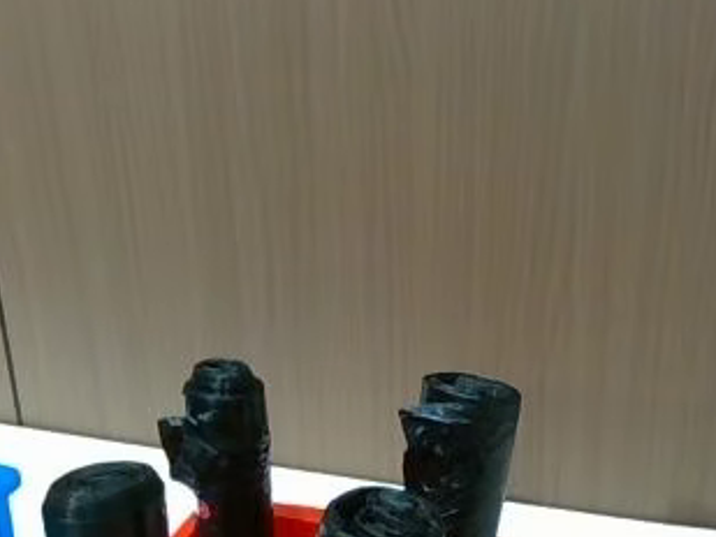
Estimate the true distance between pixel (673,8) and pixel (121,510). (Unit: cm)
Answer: My estimate is 40.0 cm.
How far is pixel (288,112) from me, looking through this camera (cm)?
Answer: I'd estimate 61.3 cm.
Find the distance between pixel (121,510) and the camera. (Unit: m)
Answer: Looks like 0.328 m.
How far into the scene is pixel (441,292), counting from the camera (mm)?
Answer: Its depth is about 612 mm.
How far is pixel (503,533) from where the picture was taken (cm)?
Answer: Pixel (503,533) sits about 59.7 cm away.
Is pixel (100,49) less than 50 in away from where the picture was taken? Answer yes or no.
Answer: Yes
